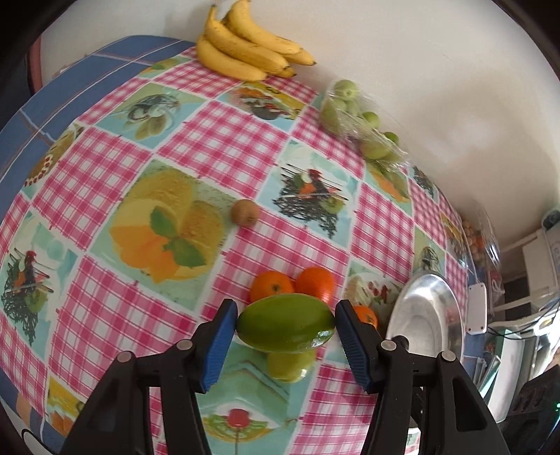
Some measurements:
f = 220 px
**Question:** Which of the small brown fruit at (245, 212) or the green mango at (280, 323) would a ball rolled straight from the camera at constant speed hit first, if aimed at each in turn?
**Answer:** the green mango

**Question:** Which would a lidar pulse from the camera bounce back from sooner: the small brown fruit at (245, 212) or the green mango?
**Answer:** the green mango

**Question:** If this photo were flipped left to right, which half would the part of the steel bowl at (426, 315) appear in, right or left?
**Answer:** left

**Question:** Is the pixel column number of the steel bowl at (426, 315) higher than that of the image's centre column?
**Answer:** yes

